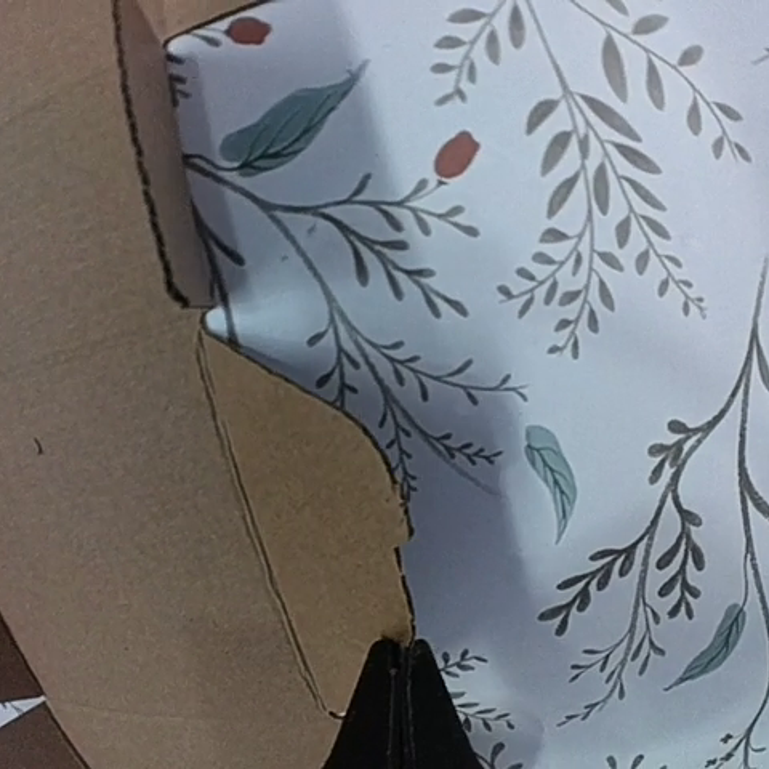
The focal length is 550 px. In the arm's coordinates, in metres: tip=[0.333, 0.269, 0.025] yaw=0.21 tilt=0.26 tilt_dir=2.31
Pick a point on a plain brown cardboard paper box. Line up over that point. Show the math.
Plain brown cardboard paper box: at (178, 529)
Where the gripper would land: (408, 620)
Gap right in the picture ≈ -0.050 m
Gap up in the picture ≈ 0.018 m
Picture right, in the arm's axes = (cos(yaw), sin(yaw)) = (cos(0.21), sin(0.21)) = (0.978, 0.208)
Picture up, in the arm's axes = (-sin(yaw), cos(yaw)) = (-0.208, 0.978)
Move = gap right * picture right + gap up * picture up = -0.050 * (0.978, 0.208) + 0.018 * (-0.208, 0.978) = (-0.053, 0.007) m
Target = tip + move = (0.333, 0.269) + (-0.053, 0.007) = (0.280, 0.276) m
Length of the move = sqrt((-0.053)^2 + 0.007^2) = 0.053 m
Lined up already (within 0.02 m)? 0.053 >= 0.02, so no
